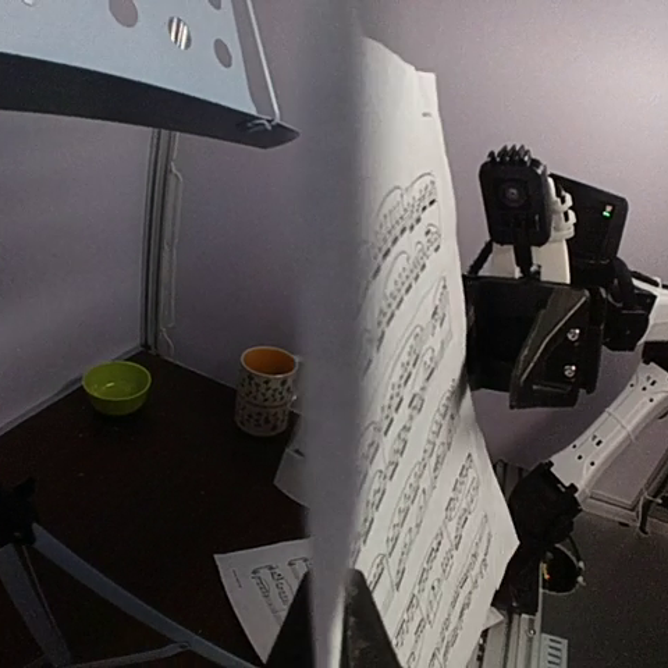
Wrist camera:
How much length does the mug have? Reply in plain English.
Probably 5.6 inches.
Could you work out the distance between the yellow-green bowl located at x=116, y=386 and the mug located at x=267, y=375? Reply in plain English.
Roughly 10.3 inches.
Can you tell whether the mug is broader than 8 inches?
no
